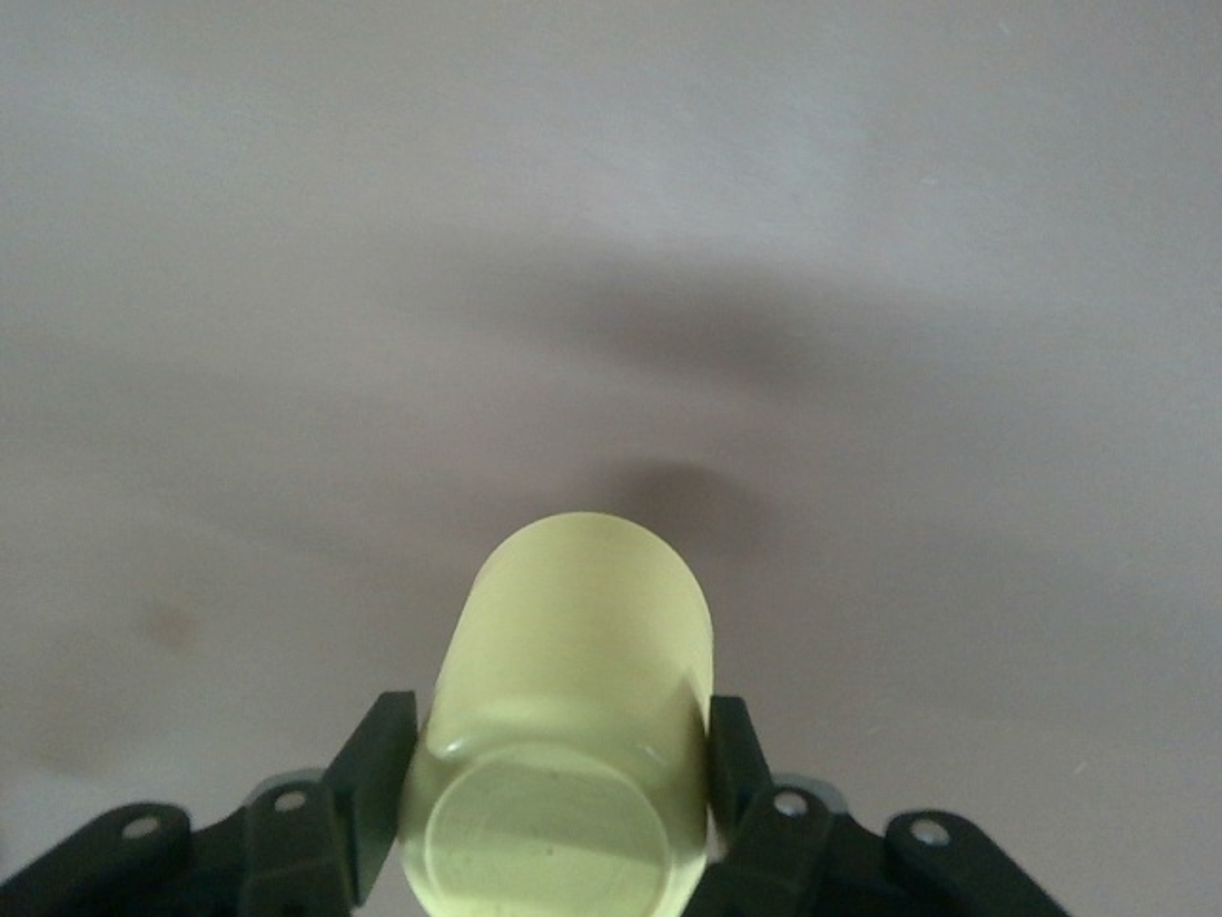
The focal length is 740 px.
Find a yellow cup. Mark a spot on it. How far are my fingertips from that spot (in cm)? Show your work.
Where the fingertips would meet: pixel (567, 730), depth ≈ 16.4 cm
Yellow cup: pixel (554, 791), depth ≈ 12.4 cm
Forward = object depth - fingertip depth = 12.4 - 16.4 = -4.0 cm
Right of the fingertips ≈ 0.1 cm
Down from the fingertips ≈ -0.4 cm
Straight-line distance = sqrt(forward^2 + right^2 + down^2) = sqrt((-4.0)^2 + 0.1^2 + (-0.4)^2) = 4.0 cm
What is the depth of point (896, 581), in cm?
31.2
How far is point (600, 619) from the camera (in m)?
0.153
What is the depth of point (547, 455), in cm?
31.9
